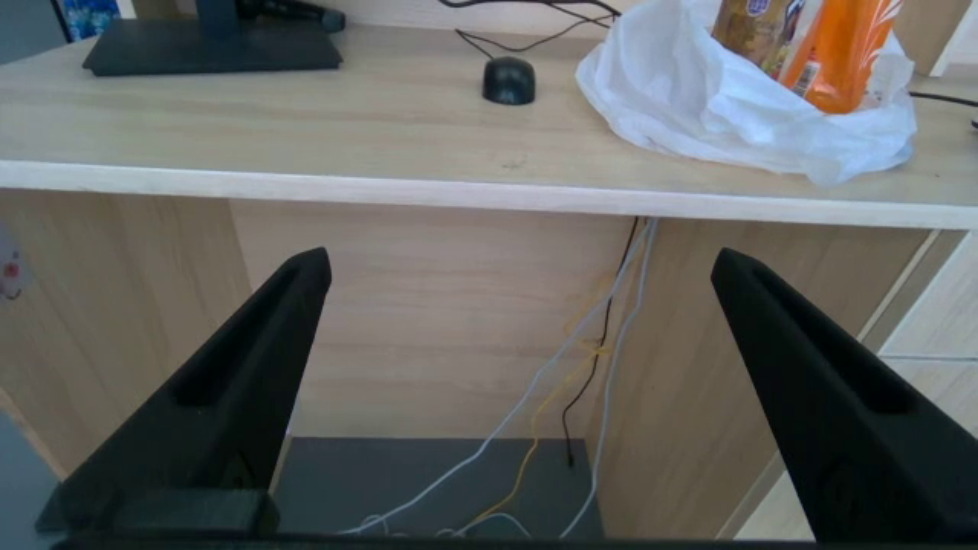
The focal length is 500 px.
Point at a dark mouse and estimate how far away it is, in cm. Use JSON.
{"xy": [508, 77], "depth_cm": 45.1}
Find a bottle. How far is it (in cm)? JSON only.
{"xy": [827, 75], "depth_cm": 43.6}
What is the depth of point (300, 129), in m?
0.385
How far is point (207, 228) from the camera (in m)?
0.747
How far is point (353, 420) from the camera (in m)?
1.242
